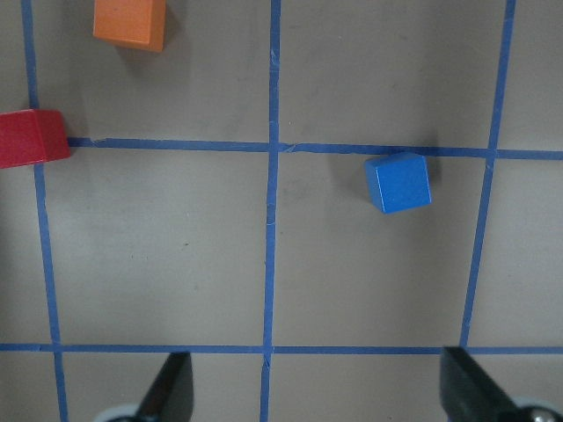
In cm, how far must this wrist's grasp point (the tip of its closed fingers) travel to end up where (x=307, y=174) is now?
29.7

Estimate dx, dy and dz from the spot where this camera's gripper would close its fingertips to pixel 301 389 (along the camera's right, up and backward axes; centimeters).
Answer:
(1.0, -16.1, -33.9)

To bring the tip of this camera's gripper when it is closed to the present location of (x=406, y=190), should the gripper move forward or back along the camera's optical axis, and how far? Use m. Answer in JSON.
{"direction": "forward", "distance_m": 0.237}

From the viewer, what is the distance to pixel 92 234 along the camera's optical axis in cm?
44.6

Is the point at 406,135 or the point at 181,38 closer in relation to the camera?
the point at 181,38

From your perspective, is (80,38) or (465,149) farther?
(465,149)

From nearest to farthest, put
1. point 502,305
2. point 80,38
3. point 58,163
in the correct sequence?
point 80,38 → point 58,163 → point 502,305

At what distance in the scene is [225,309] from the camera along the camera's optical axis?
1.549 ft

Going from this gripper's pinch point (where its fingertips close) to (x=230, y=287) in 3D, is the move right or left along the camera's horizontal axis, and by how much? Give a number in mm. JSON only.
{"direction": "left", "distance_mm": 71}

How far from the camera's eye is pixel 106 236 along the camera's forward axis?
0.447 metres

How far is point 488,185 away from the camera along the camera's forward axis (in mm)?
451

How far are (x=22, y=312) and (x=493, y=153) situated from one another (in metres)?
0.554

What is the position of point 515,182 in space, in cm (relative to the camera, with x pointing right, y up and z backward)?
(25.7, 3.2, -45.1)

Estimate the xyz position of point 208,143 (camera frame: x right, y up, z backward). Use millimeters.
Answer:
(-78, 71, -429)

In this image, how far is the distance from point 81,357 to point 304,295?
0.272m

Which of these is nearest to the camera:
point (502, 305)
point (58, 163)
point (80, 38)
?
point (80, 38)

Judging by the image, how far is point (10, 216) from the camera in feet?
1.438

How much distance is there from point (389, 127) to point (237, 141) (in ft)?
0.526

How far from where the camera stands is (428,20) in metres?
0.410

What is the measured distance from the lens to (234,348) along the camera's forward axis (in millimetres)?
483

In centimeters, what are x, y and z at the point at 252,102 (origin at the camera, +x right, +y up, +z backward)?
(-3.1, 11.2, -42.1)

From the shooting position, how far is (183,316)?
1.548 ft

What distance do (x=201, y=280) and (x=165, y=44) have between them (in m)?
0.252

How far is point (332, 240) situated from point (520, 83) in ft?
0.845

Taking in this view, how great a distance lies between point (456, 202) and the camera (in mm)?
454

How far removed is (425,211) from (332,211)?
0.104 meters

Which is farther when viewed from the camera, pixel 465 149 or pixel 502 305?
pixel 502 305
